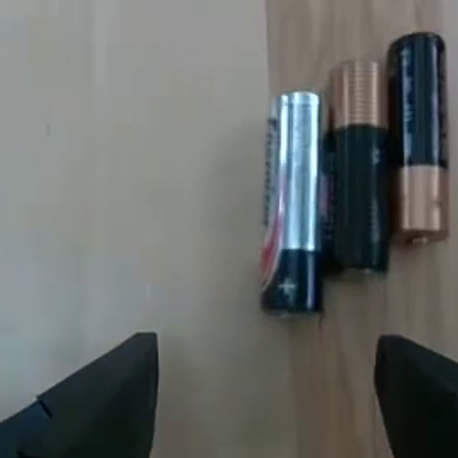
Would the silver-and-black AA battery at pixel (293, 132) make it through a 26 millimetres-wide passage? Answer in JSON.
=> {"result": true}
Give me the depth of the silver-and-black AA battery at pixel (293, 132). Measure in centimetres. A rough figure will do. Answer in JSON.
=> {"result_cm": 12}
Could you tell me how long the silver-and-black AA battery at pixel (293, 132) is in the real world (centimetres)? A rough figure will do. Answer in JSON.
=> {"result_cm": 5}
